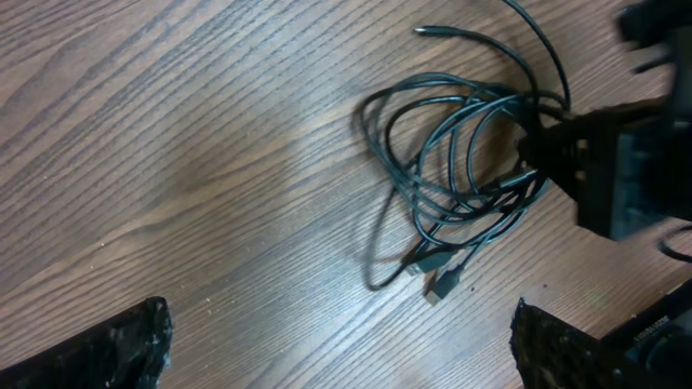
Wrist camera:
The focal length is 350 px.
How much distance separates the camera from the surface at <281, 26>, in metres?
About 0.252 m.
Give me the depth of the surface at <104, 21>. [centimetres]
22.8 cm from the camera.
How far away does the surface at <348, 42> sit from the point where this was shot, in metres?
The depth is 0.264 m.
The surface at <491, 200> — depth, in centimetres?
Estimated at 31.4 cm.
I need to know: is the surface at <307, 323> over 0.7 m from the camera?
No
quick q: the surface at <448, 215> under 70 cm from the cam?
Yes
